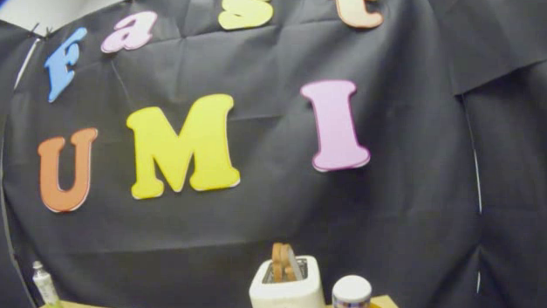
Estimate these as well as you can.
(1) The white toaster at x=285, y=297 or point x=352, y=90: which one is nearer the camera? Reply in plain English.
Solution: The white toaster at x=285, y=297, I think.
(2) Checking: how far is the white toaster at x=285, y=297 from point x=320, y=194? Reply in plain English.
Solution: About 16.9 inches, straight-line.
(3) Measure how far point x=482, y=222 and point x=238, y=307 are from each other. Reply in plain English.
Solution: About 32.4 inches, straight-line.
